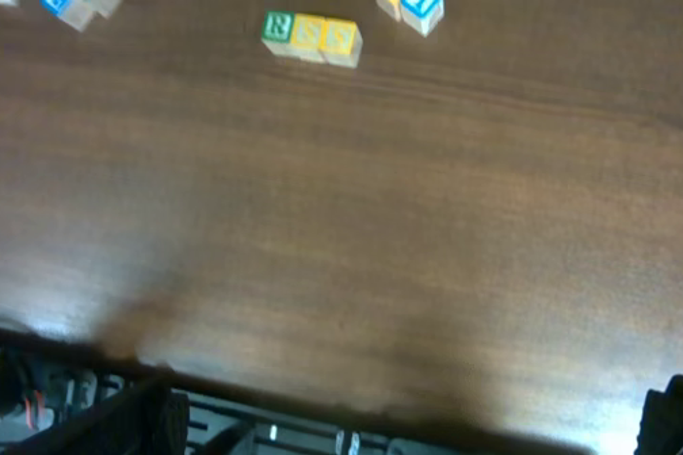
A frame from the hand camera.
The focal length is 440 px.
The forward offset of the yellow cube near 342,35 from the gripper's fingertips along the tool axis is 38.7 cm.
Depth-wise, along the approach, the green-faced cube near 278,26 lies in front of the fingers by 40.1 cm.
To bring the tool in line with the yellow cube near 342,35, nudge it left.
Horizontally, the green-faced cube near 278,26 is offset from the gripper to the left.
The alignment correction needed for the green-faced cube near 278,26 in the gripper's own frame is 11.2 cm to the left and 8.6 cm up.
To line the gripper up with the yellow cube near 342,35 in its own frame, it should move 4.9 cm to the left and 7.7 cm up.
